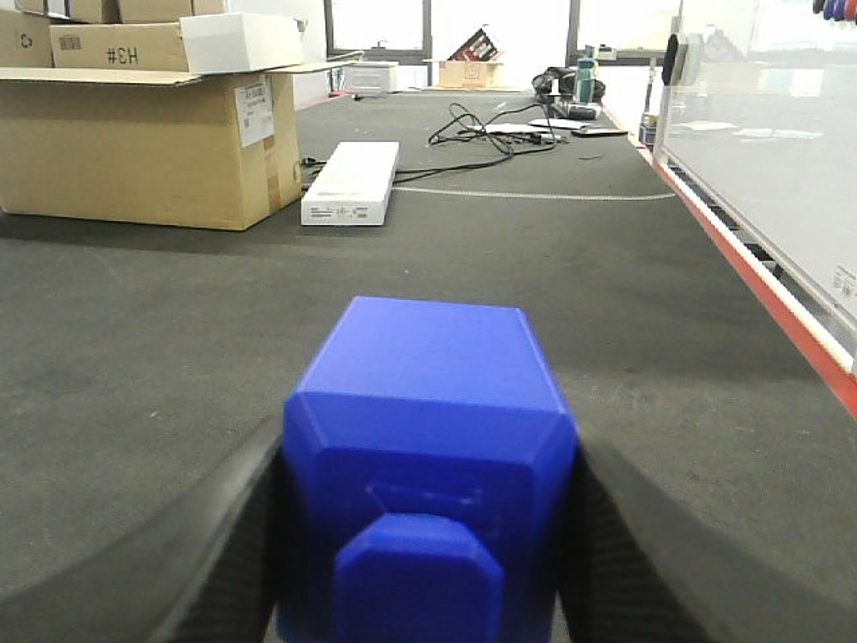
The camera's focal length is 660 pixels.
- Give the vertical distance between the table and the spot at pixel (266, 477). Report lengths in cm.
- It's 26.1 cm up.
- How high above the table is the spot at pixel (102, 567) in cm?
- Its height is 26.6 cm.
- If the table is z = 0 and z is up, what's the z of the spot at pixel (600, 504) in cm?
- Its height is 26.0 cm.
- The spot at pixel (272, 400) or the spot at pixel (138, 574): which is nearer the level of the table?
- The spot at pixel (272, 400) is lower.
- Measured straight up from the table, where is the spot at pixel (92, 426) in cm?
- It's 0.0 cm up.
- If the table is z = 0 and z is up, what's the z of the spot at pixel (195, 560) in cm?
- Its height is 26.6 cm.
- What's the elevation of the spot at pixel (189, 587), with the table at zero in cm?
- Its height is 26.8 cm.
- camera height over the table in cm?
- It's 32.2 cm up.
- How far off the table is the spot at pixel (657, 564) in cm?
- It's 26.5 cm up.
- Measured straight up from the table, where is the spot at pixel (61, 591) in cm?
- It's 26.4 cm up.
